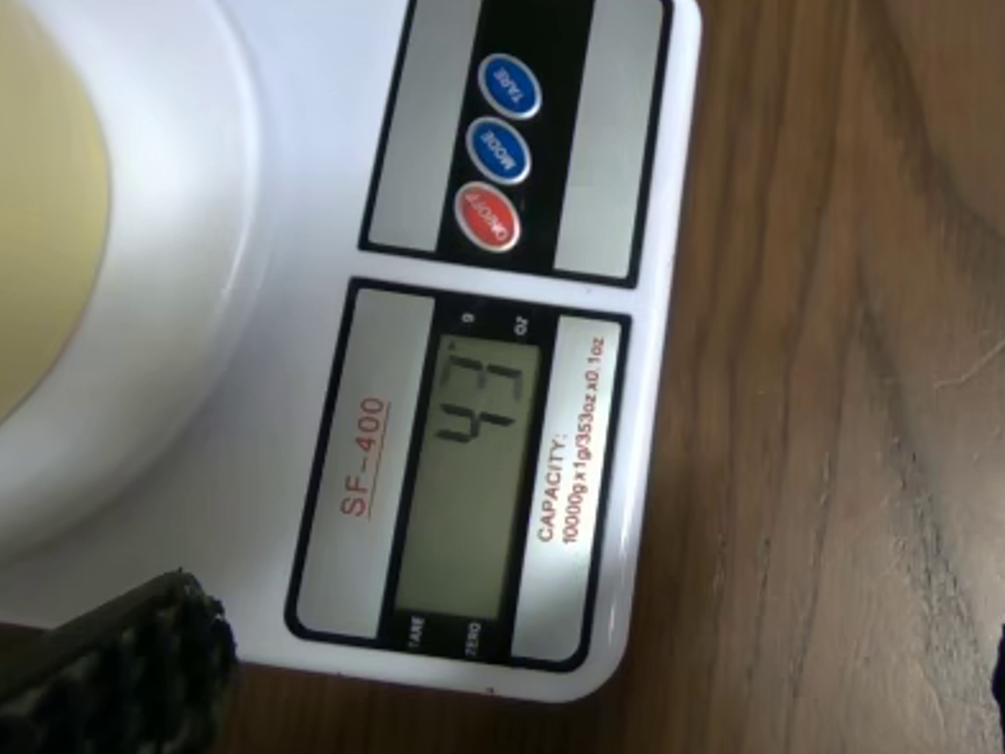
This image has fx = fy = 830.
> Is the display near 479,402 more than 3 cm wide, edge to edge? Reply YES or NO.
NO
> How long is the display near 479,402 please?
5.1 cm
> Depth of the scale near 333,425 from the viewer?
15.8 cm
